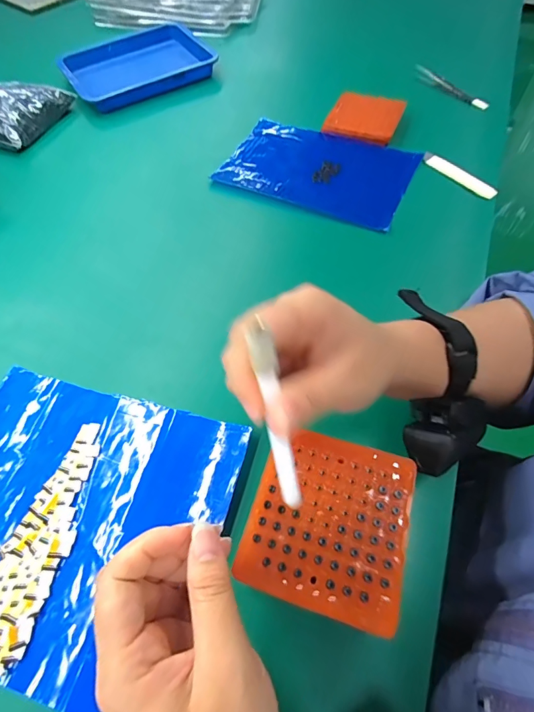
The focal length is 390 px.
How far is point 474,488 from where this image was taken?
292 millimetres

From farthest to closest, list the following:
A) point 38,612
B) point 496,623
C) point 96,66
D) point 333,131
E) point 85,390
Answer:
point 96,66
point 333,131
point 85,390
point 38,612
point 496,623

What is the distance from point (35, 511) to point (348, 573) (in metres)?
0.229

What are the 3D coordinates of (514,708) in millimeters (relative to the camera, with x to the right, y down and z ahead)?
(119, 170, 190)

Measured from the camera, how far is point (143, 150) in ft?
1.694

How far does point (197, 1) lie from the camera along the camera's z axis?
0.684 meters

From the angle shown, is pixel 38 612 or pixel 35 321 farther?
pixel 35 321

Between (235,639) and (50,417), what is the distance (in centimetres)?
24.9

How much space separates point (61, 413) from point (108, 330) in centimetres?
8.4

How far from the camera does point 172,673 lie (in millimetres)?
151

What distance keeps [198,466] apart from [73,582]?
0.111m

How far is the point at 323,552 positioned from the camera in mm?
207

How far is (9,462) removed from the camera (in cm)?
31.1

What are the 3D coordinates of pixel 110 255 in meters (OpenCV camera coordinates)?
(-0.167, -0.107, 0.419)

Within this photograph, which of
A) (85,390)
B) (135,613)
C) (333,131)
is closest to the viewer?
(135,613)

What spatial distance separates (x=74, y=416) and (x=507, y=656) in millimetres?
326

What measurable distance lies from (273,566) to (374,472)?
75 millimetres

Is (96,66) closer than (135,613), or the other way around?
(135,613)

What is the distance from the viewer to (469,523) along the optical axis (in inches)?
11.16

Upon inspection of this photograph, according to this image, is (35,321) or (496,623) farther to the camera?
(35,321)

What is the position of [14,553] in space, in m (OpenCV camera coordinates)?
(-0.177, 0.138, 0.275)

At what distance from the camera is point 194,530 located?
0.179 m

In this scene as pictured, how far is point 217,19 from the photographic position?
27.08 inches
